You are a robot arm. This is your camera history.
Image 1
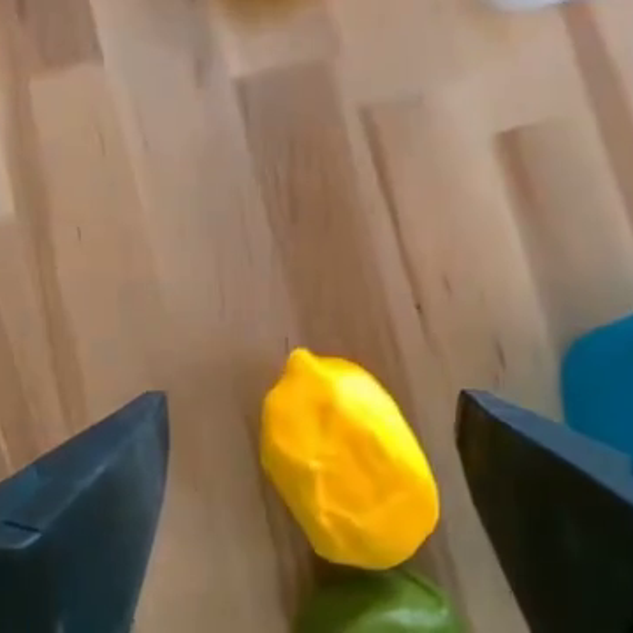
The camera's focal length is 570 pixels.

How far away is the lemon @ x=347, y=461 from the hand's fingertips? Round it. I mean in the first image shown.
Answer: I'd put it at 6 centimeters.
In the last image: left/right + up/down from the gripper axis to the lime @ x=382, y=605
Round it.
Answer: About 2 centimeters to the right and 8 centimeters down.
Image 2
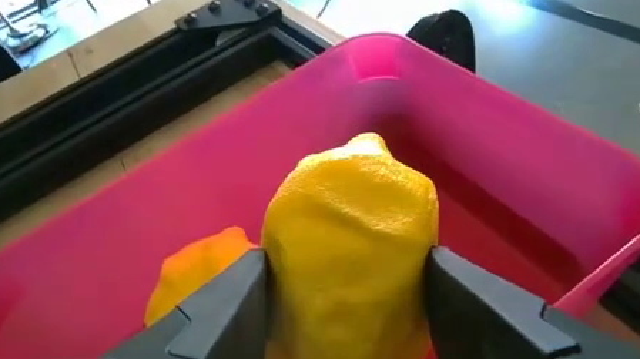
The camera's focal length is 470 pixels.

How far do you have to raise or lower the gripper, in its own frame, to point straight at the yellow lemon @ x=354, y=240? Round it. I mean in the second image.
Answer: Approximately 1 centimeter up.
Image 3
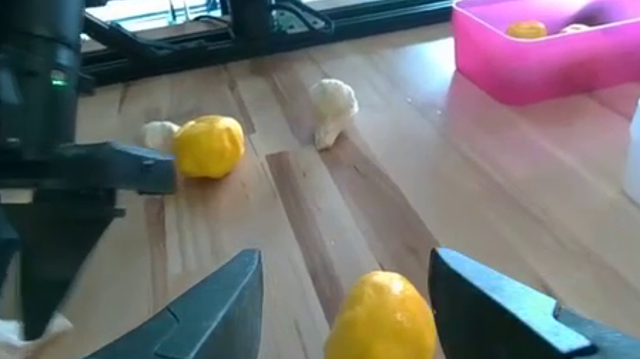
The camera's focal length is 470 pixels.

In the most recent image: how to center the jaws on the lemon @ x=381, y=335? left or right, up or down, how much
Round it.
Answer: Needs 2 centimeters to the right and 8 centimeters down to point at the lemon @ x=381, y=335.
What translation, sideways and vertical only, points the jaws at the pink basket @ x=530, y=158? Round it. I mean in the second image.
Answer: 6 centimeters to the right and 1 centimeter up in the gripper's own frame.
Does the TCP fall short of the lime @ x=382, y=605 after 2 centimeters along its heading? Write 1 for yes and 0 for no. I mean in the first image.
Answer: 1
